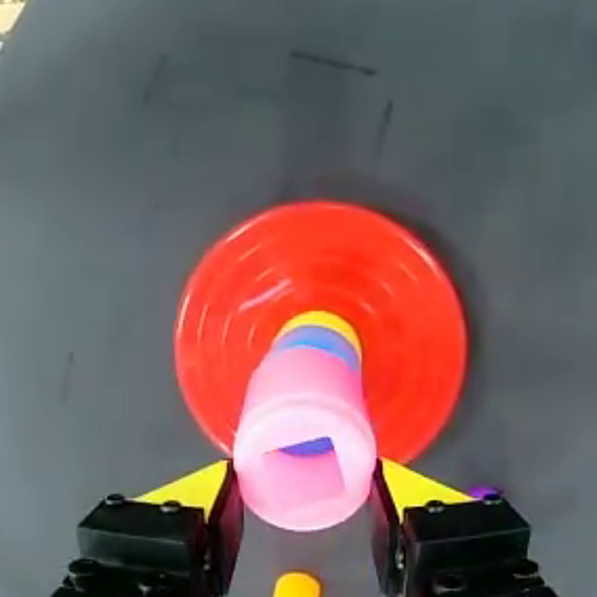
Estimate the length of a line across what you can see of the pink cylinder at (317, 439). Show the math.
Real span: about 3.4 cm
Edge pixels: (236, 439), (373, 439)
Apparent span = 373 - 236 = 137 px
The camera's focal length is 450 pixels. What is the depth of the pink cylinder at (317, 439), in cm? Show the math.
Depth = focal length * real span / apparent span = 450 * 3.4 / 137 = 11.2 cm
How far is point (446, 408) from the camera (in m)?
0.239
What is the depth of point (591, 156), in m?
0.238
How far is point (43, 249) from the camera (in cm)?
27.8
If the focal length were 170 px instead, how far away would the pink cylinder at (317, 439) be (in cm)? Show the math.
Depth = focal length * real span / apparent span = 170 * 3.4 / 137 = 4.2 cm
